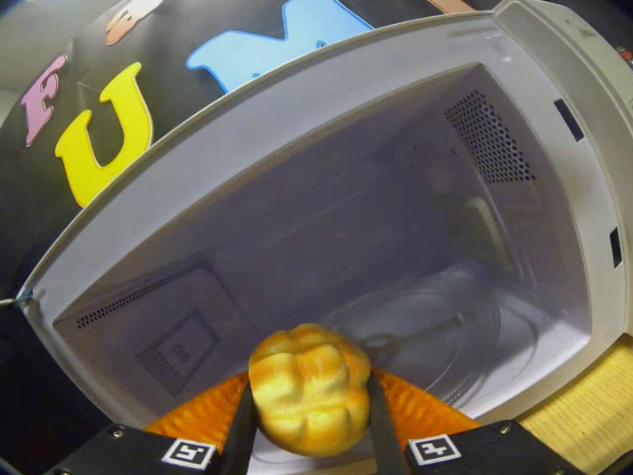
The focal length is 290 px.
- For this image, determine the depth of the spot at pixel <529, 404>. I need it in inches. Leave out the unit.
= 4.3
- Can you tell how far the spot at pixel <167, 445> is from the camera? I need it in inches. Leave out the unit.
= 2.1
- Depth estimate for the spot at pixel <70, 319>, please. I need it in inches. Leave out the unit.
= 4.5
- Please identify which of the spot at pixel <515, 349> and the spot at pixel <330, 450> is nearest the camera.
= spot at pixel <330, 450>
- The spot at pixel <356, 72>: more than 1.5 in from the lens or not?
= Yes.
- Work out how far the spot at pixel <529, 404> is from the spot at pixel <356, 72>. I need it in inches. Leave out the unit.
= 8.4
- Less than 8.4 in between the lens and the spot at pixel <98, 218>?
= Yes.
